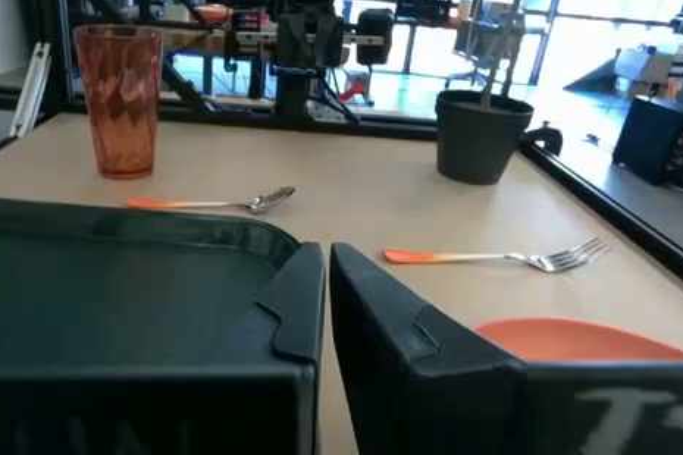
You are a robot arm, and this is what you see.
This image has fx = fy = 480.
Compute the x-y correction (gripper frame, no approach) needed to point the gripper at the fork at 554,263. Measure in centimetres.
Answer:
The sideways and vertical offset from the gripper's axis to the fork at 554,263 is 23.6 centimetres right and 16.3 centimetres down.
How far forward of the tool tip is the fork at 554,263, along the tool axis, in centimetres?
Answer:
29.7 centimetres or so.
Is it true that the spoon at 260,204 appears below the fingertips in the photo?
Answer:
No.
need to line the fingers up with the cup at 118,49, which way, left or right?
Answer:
That's left.
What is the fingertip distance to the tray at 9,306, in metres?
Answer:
0.314 metres, roughly.
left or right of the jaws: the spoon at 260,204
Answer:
Left, that's it.
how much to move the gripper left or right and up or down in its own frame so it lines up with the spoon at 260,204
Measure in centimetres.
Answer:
The alignment correction needed for the spoon at 260,204 in the gripper's own frame is 4.3 centimetres left and 13.3 centimetres down.
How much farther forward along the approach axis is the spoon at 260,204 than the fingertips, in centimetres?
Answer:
36.9 centimetres forward.
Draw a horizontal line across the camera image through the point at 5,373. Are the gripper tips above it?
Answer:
Yes.
